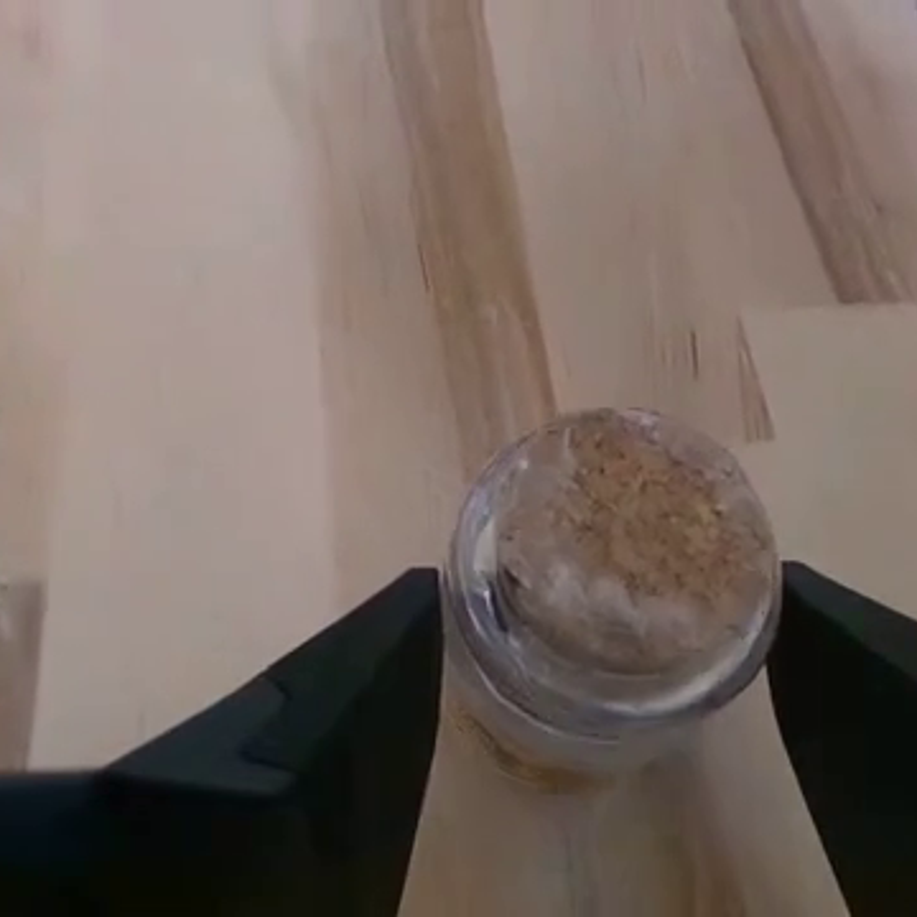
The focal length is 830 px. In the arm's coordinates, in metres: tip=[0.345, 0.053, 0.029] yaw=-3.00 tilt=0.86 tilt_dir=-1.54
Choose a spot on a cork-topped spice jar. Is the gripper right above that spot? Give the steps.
Cork-topped spice jar: at (615, 564)
Where the gripper would land: (610, 602)
Error right in the image ≈ -0.003 m
Error up in the image ≈ -0.002 m
Image right, in the arm's axes = (cos(yaw), sin(yaw)) = (cos(-3.00), sin(-3.00)) = (-0.990, -0.141)
Image up, in the arm's axes = (-sin(yaw), cos(yaw)) = (0.141, -0.990)
Move = error right × image right + error up × image up = -0.003 × (-0.990, -0.141) + (-0.002) × (0.141, -0.990) = (0.003, 0.002) m
New position = tip + move = (0.345, 0.053) + (0.003, 0.002) = (0.348, 0.055) m
Length of the move = √(0.003² + 0.002²) = 0.004 m
Lined up (within 0.02 m)? 0.004 < 0.02, so yes
